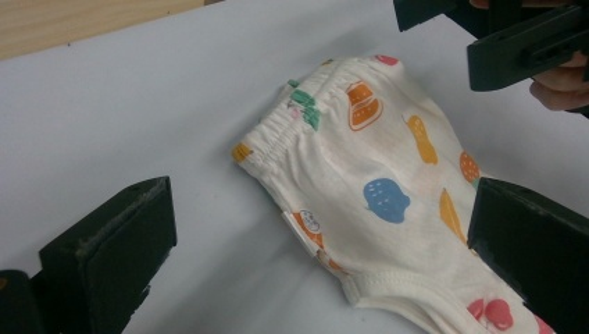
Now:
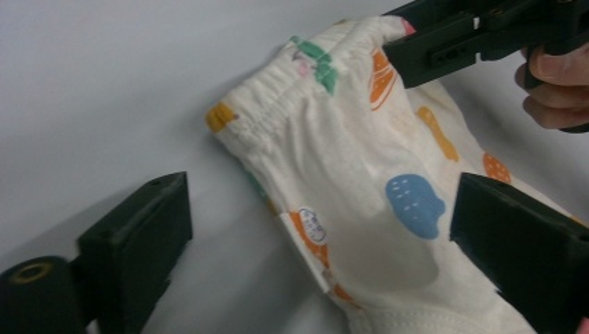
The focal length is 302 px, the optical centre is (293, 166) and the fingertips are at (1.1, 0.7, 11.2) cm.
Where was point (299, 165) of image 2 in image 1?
[296, 180]
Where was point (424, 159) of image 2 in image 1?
[398, 166]
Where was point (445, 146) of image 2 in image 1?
[425, 151]
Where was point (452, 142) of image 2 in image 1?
[434, 146]
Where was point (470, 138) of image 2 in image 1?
[453, 139]
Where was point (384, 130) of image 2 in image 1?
[363, 147]
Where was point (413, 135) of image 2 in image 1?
[391, 148]
